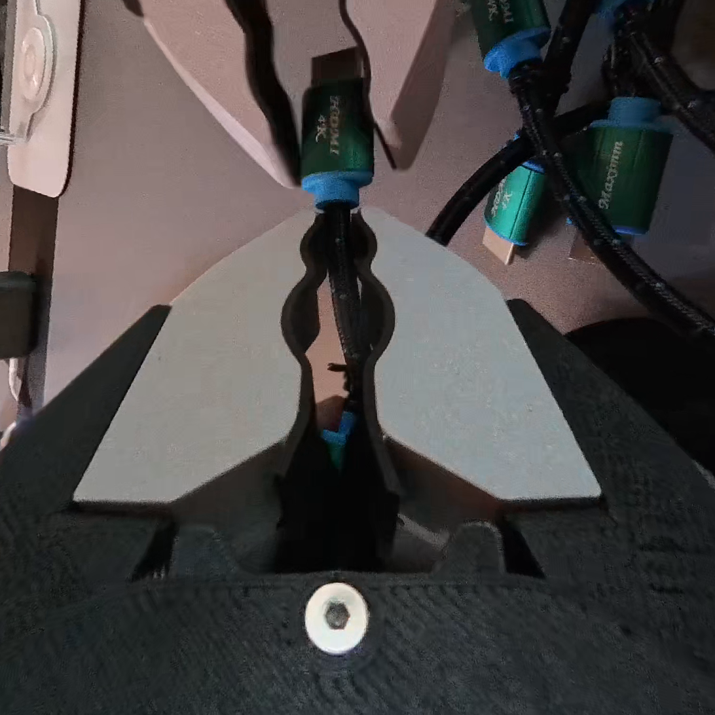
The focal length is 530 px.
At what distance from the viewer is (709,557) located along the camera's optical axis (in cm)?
6.4

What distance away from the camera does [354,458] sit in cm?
11.0

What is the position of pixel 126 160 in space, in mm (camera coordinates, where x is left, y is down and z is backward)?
(163, -141, -344)

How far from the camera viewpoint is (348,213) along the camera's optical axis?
0.409 feet

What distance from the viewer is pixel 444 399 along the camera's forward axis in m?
0.079

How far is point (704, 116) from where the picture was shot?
0.106 m

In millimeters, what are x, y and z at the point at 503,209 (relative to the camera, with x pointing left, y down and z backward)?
(-45, -48, -160)

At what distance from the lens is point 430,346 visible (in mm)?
87

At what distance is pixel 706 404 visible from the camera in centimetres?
13.2

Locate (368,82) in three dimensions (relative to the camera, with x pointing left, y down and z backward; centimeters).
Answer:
(-0.2, -6.3, -11.0)

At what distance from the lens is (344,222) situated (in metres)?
0.124

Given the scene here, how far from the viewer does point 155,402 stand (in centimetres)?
7.8
